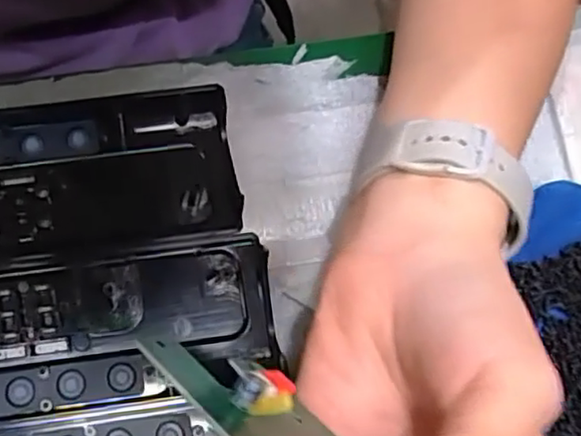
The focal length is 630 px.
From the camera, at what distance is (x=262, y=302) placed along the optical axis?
0.285 meters

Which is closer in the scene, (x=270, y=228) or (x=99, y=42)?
(x=270, y=228)

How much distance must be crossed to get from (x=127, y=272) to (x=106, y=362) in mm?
41

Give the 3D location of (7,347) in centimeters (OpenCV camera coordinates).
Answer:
(-12.3, 5.7, 26.0)

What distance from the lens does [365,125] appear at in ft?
1.050

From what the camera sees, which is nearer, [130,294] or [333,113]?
[130,294]

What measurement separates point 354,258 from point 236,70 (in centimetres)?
14.4

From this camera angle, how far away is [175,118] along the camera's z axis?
29.6 centimetres

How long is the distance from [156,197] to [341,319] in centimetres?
11.9

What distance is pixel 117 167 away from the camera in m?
0.288

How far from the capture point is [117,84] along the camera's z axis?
12.10 inches

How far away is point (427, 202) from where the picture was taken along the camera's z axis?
0.733ft

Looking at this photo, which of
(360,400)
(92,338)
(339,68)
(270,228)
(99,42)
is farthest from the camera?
(99,42)

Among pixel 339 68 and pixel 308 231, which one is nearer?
pixel 308 231

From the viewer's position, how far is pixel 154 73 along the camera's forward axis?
0.312 meters

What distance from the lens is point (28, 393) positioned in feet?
0.840

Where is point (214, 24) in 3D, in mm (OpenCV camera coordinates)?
(-55, -140, 455)

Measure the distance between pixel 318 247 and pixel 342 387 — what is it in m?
0.105

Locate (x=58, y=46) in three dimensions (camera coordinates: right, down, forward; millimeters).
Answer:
(-148, -110, 385)

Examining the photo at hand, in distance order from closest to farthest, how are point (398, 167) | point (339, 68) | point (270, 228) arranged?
1. point (398, 167)
2. point (270, 228)
3. point (339, 68)

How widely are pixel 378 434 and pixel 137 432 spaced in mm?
112

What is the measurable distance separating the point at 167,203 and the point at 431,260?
13.4 cm

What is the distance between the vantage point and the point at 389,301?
0.666 ft
